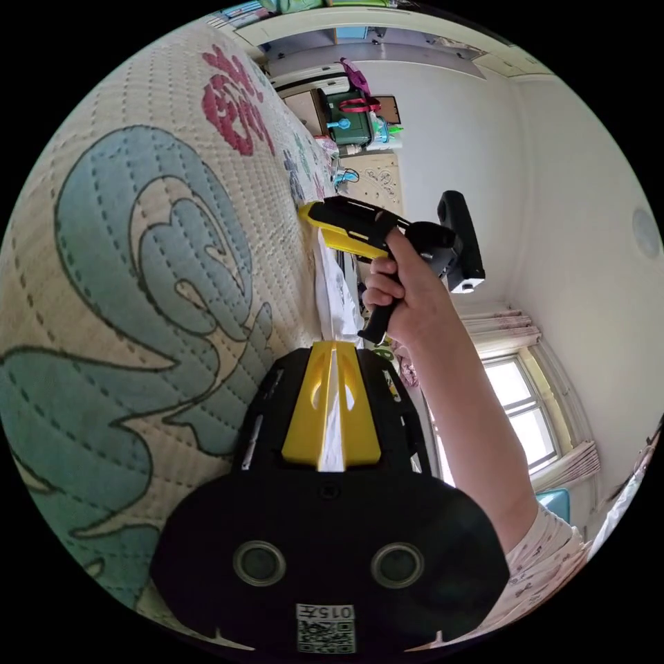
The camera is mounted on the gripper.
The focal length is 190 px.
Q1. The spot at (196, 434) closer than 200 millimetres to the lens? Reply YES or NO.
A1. YES

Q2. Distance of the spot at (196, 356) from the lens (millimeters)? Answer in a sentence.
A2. The camera is separated from the spot at (196, 356) by 86 millimetres.

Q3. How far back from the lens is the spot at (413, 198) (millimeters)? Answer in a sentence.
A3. The depth of the spot at (413, 198) is 2288 millimetres.

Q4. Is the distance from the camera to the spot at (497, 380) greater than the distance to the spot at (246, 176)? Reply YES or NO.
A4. YES

